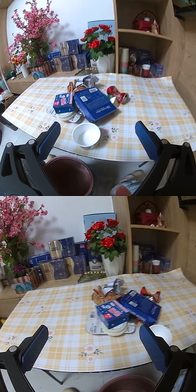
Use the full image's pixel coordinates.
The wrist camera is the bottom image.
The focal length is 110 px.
The depth at the small carton seen at (112, 315) is 34.3 cm.
The surface at (102, 234) has a depth from the camera of 58.7 cm.
In camera coordinates, the surface at (1, 334) has a depth of 36.7 cm.
The surface at (145, 382) sits 32.7 cm from the camera.
